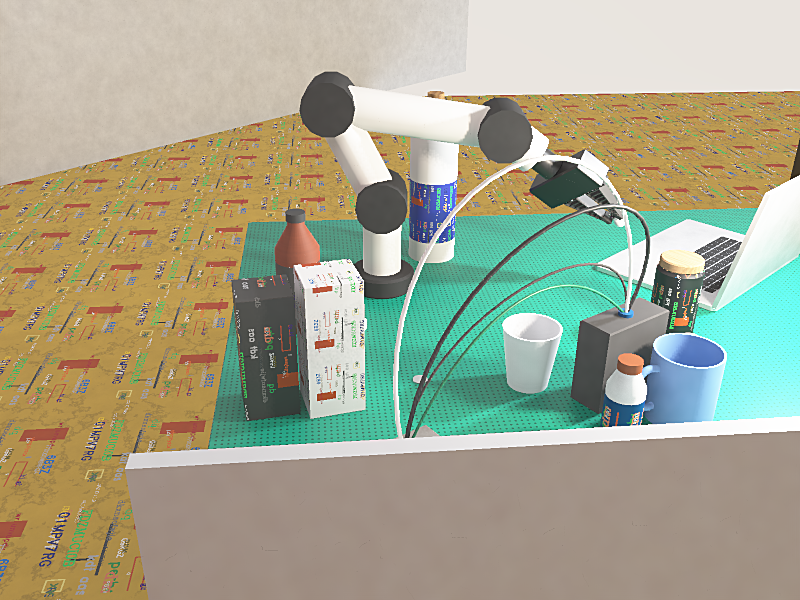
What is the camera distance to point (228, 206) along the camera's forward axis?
3.53 meters

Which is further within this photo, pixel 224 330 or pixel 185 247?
pixel 185 247

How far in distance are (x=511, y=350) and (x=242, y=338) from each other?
1.191ft

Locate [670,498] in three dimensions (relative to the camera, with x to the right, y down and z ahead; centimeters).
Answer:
(23.9, 17.5, 70.2)

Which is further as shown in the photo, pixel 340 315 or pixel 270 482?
pixel 340 315

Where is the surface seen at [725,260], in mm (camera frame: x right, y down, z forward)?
(615, -75, 1505)

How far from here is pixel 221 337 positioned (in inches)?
97.44

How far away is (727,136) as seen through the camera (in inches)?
183.79

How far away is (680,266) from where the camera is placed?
1195mm

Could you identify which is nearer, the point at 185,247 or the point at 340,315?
the point at 340,315

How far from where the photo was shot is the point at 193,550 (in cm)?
67.2

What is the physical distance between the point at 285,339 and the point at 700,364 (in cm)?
55.4

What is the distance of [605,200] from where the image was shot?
1.33 metres

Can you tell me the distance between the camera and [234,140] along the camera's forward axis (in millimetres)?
4488

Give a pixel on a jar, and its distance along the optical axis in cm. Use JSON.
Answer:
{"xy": [679, 288], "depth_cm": 120.7}

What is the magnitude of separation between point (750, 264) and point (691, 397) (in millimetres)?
438

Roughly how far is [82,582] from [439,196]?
1.04 metres

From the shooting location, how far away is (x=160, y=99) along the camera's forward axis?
427.8 cm
